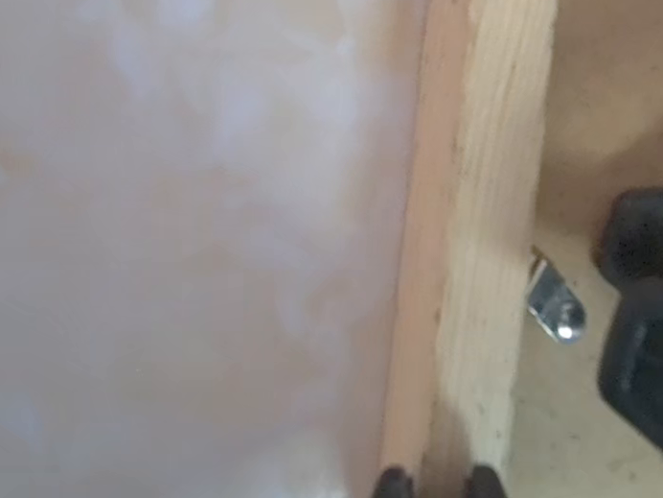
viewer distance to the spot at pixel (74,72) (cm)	10
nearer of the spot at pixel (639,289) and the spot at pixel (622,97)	spot at pixel (639,289)
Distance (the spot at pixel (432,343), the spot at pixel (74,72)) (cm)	6
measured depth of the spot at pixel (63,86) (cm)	10
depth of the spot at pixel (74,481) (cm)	11
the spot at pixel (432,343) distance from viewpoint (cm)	9
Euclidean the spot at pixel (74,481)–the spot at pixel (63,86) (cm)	5
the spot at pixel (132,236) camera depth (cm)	10
